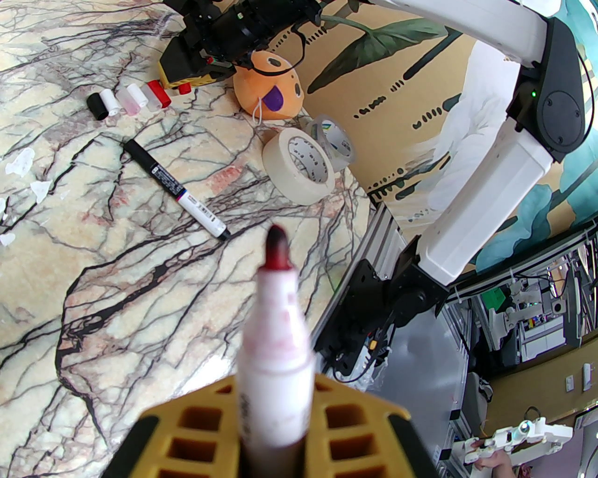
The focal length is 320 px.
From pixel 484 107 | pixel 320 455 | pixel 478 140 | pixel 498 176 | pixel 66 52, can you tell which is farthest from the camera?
pixel 478 140

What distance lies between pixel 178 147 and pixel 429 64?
0.486 metres

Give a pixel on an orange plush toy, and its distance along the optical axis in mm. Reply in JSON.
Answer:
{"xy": [268, 88], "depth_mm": 388}

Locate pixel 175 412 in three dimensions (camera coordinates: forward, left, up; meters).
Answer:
(0.062, 0.023, -0.044)

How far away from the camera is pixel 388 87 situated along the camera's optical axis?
0.541 meters

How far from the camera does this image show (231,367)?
0.902ft

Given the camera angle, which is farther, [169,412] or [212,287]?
[212,287]

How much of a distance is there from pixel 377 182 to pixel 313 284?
354mm

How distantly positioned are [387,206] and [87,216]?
60.3 centimetres

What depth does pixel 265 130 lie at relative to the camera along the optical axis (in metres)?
0.464

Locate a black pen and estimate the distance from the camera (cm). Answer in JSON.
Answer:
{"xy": [174, 189], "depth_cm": 29.8}

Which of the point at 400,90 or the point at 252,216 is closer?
the point at 252,216

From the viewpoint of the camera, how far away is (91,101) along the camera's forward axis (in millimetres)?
268

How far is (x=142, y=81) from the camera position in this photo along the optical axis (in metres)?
0.338

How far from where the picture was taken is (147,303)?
0.248 meters

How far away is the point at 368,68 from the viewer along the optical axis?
539 millimetres

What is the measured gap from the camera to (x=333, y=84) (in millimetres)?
591

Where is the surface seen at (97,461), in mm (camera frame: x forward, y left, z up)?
(154, 135, -180)

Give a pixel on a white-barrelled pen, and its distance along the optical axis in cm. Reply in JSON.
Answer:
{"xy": [275, 322], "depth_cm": 5.0}

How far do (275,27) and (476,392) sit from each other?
9.364 feet
